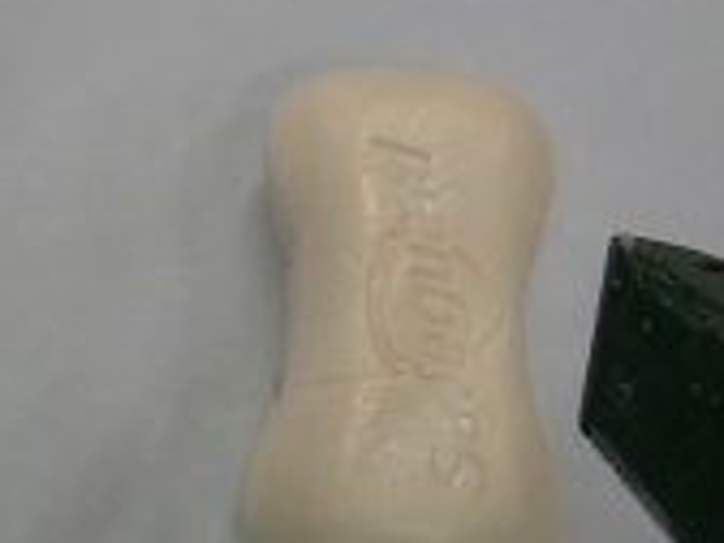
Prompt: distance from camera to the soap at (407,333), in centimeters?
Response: 14.8 cm

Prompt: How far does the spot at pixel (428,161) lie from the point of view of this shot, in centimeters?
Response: 15.6 cm

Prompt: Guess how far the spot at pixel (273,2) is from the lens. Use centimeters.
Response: 19.6 cm

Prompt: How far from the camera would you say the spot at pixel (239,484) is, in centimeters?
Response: 16.6 cm

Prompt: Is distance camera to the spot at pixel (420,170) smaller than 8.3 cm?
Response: nope

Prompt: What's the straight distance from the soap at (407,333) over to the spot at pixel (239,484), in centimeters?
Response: 4.5 cm

